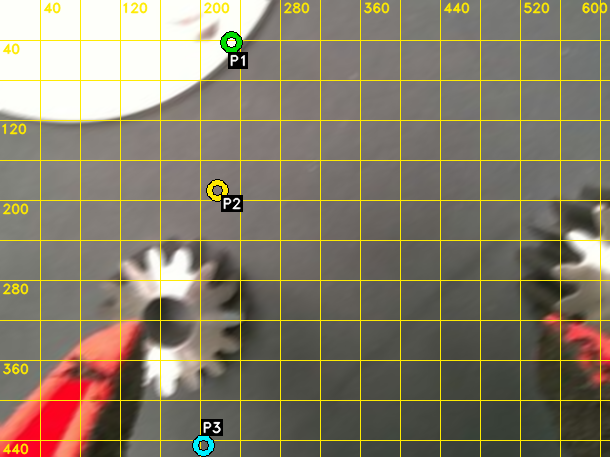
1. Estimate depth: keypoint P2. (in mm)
193 millimetres
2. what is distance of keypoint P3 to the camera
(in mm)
205 millimetres
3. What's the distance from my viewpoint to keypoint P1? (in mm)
181 millimetres
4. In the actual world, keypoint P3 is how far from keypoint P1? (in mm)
129 millimetres
